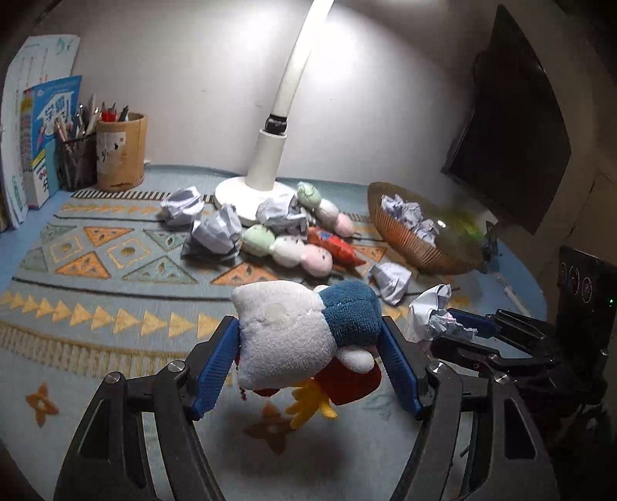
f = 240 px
Input: Pixel (138,296) or pixel (106,318): which one is nearer the camera? Answer in a sentence.
Output: Pixel (106,318) is closer to the camera.
Input: Guess how far pixel (448,106) is from the lens. (in centimeters) Round it. Tell me briefly.
Output: Estimated at 42 cm.
Input: Can you tell me which is farther away, pixel (198,360) or pixel (253,297)? Answer in a sentence.
Output: It's pixel (253,297).
